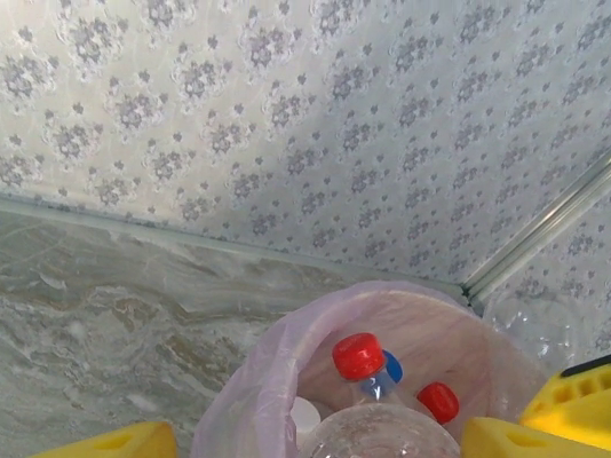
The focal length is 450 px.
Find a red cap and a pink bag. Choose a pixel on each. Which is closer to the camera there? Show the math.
Red cap: pixel (358, 357), depth ~ 27.1 cm
Pink bag: pixel (241, 455), depth ~ 20.4 cm
Comparison: 20.4 < 27.1
Closer: pink bag
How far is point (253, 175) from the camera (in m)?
0.652
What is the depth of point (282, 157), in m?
0.641
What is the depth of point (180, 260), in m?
0.640
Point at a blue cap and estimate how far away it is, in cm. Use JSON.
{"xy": [394, 369], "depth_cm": 29.3}
